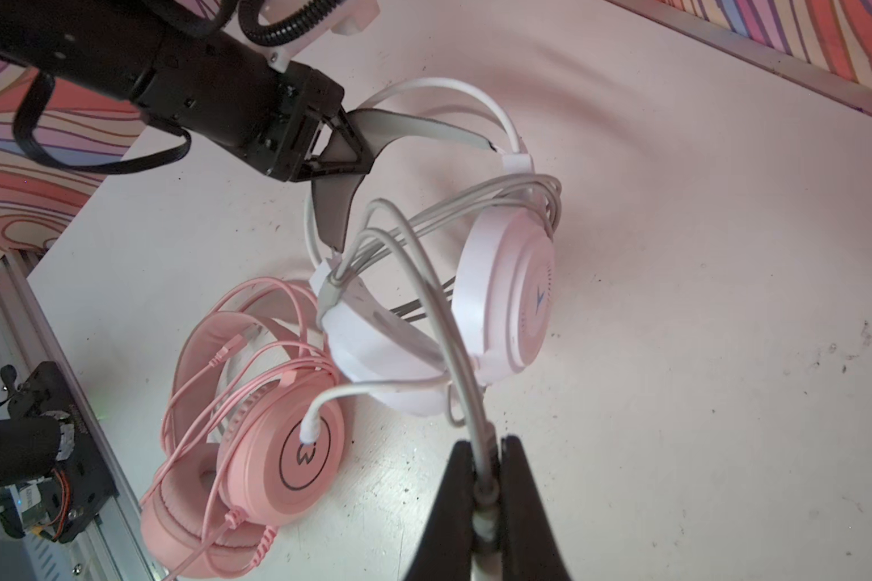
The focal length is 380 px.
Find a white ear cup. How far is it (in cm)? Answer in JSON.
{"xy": [508, 256], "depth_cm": 19.7}
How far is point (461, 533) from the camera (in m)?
0.064
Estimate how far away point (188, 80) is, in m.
0.196
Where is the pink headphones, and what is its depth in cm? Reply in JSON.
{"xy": [235, 488], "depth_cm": 27.4}
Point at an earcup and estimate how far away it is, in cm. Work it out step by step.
Pixel: (281, 474)
Endpoints: (231, 459), (344, 440)
Size in pixels = sqrt((344 - 231)^2 + (459 - 440)^2) = 115 px
Physical size: about 9.2 cm
Distance = focal length * physical size / size in pixels = 380 * 9.2 / 115 = 30.4 cm
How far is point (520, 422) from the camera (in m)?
0.328
